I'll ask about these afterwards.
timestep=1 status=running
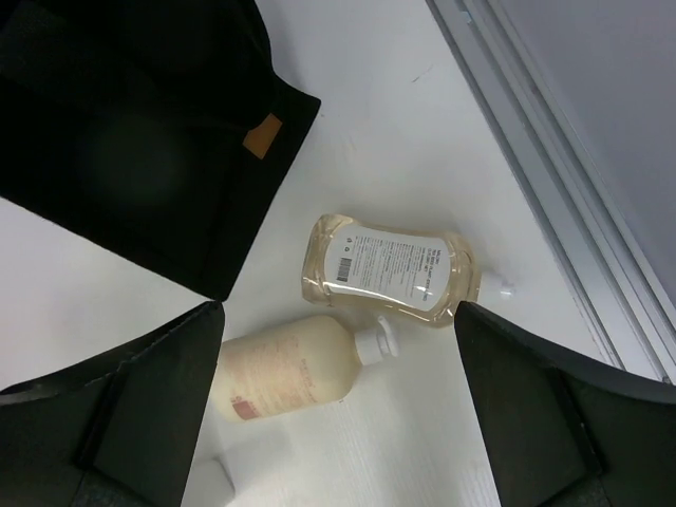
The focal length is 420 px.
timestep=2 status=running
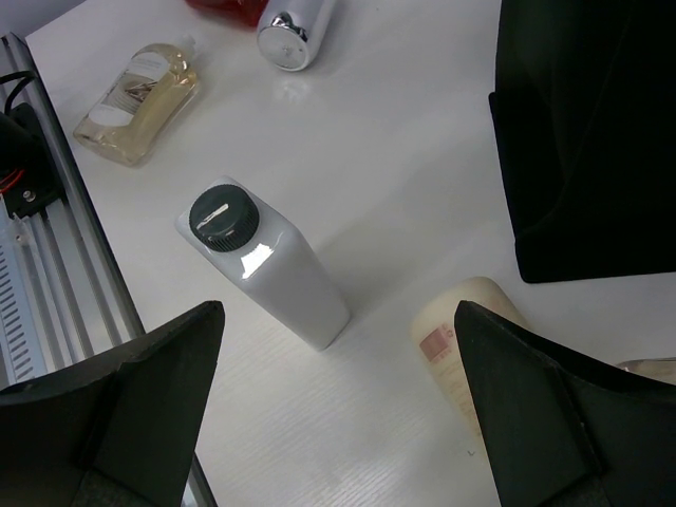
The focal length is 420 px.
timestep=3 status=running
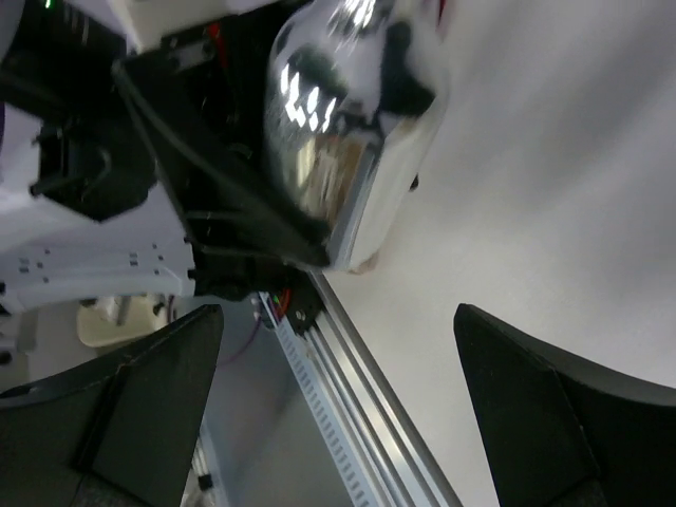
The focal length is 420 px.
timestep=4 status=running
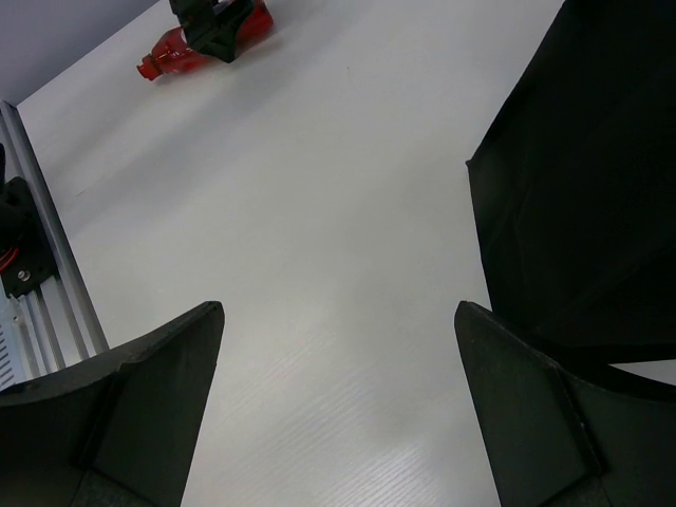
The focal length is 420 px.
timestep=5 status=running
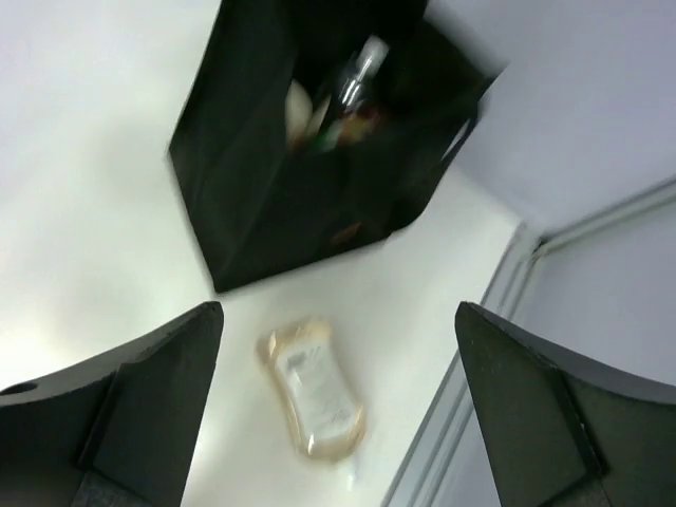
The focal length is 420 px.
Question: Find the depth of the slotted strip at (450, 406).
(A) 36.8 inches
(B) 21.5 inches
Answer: B

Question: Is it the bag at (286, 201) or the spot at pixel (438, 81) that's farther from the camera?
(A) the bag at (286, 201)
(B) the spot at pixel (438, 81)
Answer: B

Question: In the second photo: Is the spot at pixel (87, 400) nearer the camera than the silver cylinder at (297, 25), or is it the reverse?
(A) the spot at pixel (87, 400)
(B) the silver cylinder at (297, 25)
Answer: A

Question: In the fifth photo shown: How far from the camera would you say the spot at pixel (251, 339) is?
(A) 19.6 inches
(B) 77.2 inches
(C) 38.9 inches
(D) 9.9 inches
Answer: A

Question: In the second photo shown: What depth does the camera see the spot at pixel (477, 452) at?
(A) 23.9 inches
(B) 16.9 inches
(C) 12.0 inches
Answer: C

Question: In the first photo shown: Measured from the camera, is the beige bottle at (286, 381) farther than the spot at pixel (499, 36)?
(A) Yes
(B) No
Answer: B

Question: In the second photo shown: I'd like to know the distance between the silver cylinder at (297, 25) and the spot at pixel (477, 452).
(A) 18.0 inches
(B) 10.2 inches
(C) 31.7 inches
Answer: A

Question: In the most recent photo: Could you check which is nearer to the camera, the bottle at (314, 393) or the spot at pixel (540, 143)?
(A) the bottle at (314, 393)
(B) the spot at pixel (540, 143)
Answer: A

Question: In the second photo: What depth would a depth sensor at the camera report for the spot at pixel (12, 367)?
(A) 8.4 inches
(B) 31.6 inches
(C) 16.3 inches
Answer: C

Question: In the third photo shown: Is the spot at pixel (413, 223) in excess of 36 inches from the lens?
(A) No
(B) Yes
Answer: A

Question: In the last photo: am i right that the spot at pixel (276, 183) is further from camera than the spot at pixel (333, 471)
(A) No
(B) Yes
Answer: A

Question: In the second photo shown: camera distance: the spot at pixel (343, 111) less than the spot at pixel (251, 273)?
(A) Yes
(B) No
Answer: B

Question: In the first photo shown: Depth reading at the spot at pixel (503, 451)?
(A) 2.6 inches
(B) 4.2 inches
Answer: B

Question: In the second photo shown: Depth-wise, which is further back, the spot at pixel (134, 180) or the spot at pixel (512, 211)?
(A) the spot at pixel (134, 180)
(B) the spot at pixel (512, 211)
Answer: A

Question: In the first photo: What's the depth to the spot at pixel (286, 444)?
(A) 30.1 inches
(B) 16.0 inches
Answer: B

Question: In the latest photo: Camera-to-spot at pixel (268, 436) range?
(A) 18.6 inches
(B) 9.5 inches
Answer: A

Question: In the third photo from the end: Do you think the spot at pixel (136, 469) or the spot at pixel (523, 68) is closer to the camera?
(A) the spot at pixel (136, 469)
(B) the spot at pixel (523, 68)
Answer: A

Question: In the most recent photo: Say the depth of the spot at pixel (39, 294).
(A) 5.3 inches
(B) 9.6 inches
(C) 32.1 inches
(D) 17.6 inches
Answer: D

